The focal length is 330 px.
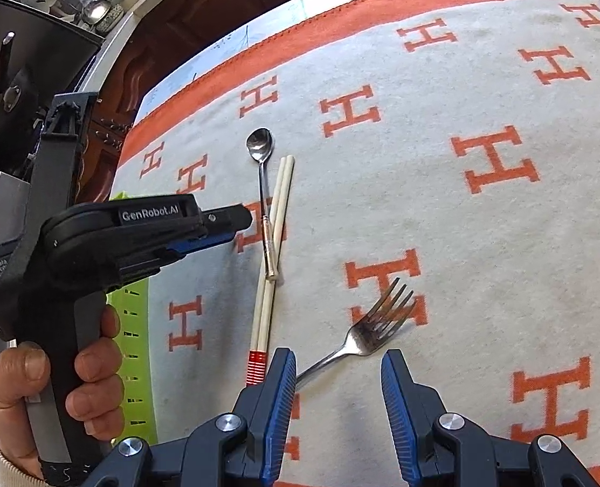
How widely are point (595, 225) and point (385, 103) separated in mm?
174

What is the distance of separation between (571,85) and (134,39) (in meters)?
0.945

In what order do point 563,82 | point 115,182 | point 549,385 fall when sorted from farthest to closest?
point 115,182, point 563,82, point 549,385

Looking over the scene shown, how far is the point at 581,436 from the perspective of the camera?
0.334ft

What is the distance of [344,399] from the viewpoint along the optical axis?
0.591 feet

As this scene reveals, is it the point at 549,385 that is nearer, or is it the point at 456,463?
the point at 456,463

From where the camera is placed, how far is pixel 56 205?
13.2cm

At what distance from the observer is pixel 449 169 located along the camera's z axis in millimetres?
192

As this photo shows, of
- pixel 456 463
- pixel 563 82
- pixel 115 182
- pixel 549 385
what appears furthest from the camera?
pixel 115 182

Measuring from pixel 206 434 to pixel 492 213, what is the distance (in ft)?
0.595

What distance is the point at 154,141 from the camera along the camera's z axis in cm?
41.7

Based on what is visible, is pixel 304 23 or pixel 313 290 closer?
pixel 313 290

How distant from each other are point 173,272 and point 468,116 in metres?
0.281

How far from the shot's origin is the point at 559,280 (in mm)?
138

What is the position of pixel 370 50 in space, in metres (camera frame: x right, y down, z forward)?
(0.060, -0.182, 0.265)

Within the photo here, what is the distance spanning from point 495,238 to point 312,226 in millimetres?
122

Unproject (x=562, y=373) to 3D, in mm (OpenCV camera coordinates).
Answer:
(136, 64, 121)

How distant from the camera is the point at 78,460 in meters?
0.113

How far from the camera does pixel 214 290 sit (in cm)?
26.3

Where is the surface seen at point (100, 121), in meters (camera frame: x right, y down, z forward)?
(-0.433, -0.271, 0.582)

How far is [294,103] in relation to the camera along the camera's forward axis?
288mm

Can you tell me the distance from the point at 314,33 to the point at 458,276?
0.306 m

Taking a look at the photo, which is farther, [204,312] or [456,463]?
[204,312]
